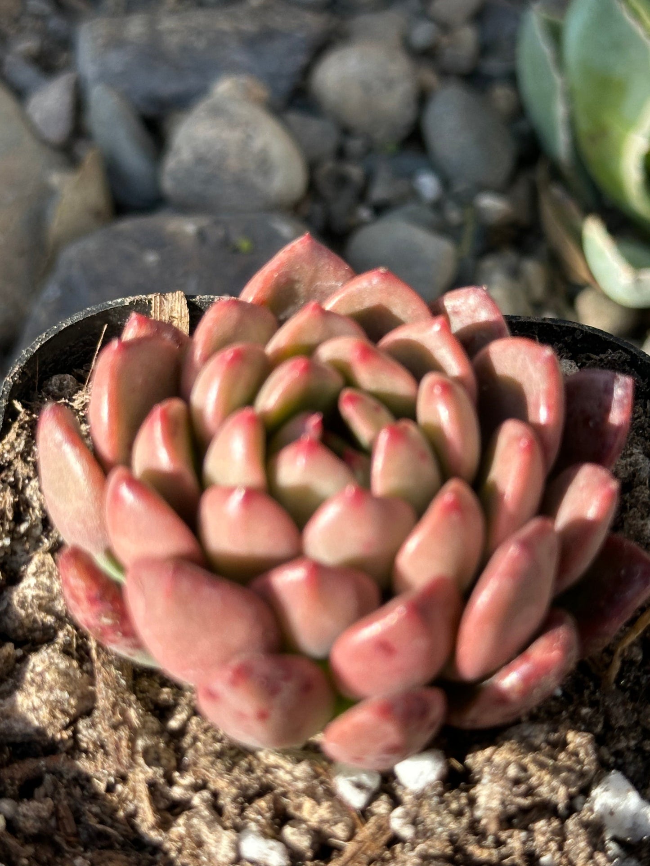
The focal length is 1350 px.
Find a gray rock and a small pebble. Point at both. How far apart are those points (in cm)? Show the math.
Gray rock: pixel (159, 260), depth ~ 28.7 cm
Small pebble: pixel (54, 108), depth ~ 35.0 cm
Difference across the image ~ 5.9 cm
Depth difference = 35.0 - 28.7 = 6.3 cm
Total distance = sqrt(difference across the image**2 + depth difference**2) = sqrt(5.9**2 + 6.3**2) = 8.6 cm
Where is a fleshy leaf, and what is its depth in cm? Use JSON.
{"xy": [508, 600], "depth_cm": 14.1}
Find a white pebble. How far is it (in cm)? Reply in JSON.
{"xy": [422, 770], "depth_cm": 15.9}
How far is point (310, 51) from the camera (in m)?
0.360
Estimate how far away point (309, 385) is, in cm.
15.0
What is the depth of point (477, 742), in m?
0.162
